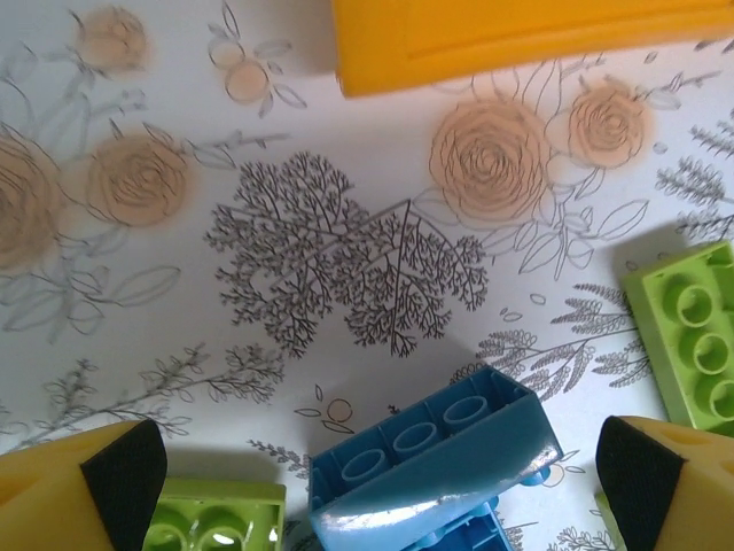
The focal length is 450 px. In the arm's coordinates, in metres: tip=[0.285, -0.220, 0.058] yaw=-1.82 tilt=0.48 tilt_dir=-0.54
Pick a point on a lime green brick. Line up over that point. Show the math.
Lime green brick: pixel (202, 515)
Going straight down, the gripper lands at: (357, 390)
Error right in the image ≈ -0.045 m
Error up in the image ≈ -0.032 m
Image right, in the arm's axes = (cos(yaw), sin(yaw)) = (cos(-1.82), sin(-1.82)) = (-0.247, -0.969)
Image up, in the arm's axes = (-sin(yaw), cos(yaw)) = (0.969, -0.247)
Move = error right × image right + error up × image up = -0.045 × (-0.247, -0.969) + (-0.032) × (0.969, -0.247) = (-0.020, 0.052) m
Goal = tip + move = (0.285, -0.220) + (-0.020, 0.052) = (0.265, -0.168) m
Length of the move = √((-0.020)² + 0.052²) = 0.056 m
Lined up before the move (within 0.02 m)? 0.056 ≥ 0.02, so no
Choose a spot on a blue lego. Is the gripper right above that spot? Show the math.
Blue lego: pixel (419, 479)
Going straight down, the gripper lands at: (357, 390)
Error right in the image ≈ 0.011 m
Error up in the image ≈ -0.014 m
Image right, in the arm's axes = (cos(yaw), sin(yaw)) = (cos(-1.82), sin(-1.82)) = (-0.247, -0.969)
Image up, in the arm's axes = (-sin(yaw), cos(yaw)) = (0.969, -0.247)
Move = error right × image right + error up × image up = 0.011 × (-0.247, -0.969) + (-0.014) × (0.969, -0.247) = (-0.016, -0.007) m
Goal = tip + move = (0.285, -0.220) + (-0.016, -0.007) = (0.269, -0.227) m
Length of the move = √((-0.016)² + (-0.007)²) = 0.017 m
Lined up (within 0.02 m)? 0.017 < 0.02, so yes
